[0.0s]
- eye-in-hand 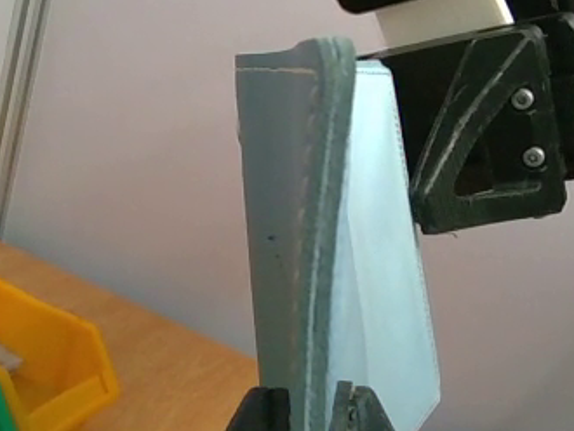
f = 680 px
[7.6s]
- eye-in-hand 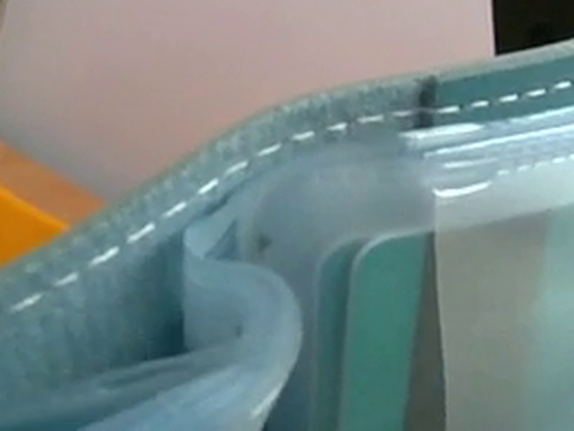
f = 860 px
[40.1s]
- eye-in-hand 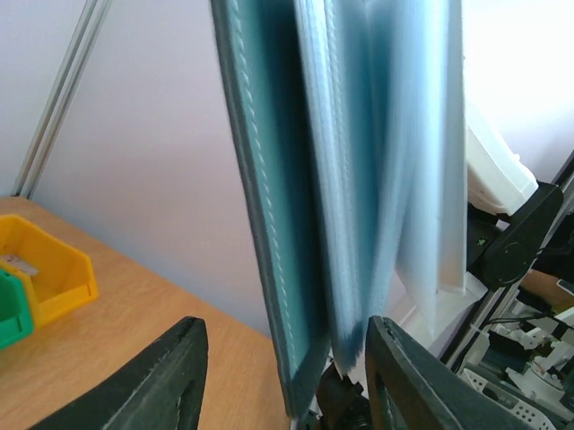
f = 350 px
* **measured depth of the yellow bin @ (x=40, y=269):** 540 mm
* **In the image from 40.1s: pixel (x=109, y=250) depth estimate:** 747 mm
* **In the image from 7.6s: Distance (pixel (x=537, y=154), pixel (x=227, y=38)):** 750 mm
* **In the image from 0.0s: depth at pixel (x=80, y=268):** 910 mm
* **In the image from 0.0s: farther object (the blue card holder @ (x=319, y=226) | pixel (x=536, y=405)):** Pixel (x=536, y=405)
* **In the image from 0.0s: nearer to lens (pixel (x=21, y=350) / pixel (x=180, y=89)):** Pixel (x=21, y=350)
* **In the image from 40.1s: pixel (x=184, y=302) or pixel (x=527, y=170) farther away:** Pixel (x=184, y=302)
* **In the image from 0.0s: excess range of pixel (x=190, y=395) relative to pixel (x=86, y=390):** 110 mm
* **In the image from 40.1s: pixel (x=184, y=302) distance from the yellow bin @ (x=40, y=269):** 260 mm
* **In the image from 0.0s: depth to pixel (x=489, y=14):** 238 mm
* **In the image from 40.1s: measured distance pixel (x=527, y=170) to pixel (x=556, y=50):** 447 mm
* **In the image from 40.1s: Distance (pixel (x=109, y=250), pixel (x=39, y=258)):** 209 mm
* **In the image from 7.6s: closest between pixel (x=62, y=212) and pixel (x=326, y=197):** Pixel (x=326, y=197)
